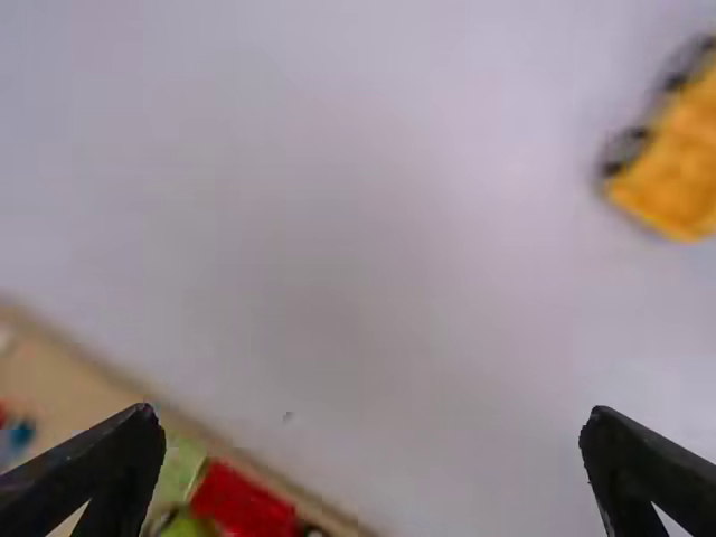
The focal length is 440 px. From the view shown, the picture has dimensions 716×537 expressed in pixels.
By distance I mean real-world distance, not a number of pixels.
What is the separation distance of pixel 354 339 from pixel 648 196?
0.573ft

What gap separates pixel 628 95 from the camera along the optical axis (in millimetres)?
220

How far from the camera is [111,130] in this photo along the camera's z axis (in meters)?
0.245

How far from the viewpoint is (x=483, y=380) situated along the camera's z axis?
26.8 centimetres

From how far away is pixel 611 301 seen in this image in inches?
9.80

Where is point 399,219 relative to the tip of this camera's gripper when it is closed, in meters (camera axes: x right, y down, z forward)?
(0.018, -0.064, 0.151)

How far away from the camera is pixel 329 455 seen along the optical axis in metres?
0.291

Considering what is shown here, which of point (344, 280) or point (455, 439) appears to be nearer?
point (344, 280)

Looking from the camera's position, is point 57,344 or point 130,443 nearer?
point 130,443

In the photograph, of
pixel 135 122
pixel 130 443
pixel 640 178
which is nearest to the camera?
pixel 130 443

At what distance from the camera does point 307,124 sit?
0.236m

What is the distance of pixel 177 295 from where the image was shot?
0.883 feet

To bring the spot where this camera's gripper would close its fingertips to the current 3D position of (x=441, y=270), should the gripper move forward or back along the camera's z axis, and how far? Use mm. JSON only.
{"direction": "forward", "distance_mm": 157}

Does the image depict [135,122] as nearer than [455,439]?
Yes

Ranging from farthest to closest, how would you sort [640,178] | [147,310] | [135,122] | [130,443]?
[147,310] → [135,122] → [640,178] → [130,443]

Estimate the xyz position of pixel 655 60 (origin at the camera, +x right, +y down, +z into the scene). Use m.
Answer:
(0.143, -0.105, 0.215)

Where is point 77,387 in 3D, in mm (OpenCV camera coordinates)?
(-196, 78, 292)

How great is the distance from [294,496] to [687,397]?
25.8 centimetres

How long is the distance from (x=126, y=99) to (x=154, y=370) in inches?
6.57

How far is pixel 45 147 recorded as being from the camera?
0.251 metres

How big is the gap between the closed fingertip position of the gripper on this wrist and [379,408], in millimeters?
192

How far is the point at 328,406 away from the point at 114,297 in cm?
15.2

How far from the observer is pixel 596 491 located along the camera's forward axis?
90 millimetres

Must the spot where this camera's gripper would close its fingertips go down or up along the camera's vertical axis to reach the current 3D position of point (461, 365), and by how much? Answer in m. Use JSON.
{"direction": "down", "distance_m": 0.022}

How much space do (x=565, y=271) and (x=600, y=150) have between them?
6.7 centimetres

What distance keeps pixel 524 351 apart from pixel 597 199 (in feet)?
0.315

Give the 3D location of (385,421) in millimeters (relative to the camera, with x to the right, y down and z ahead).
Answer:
(11, 96, 281)
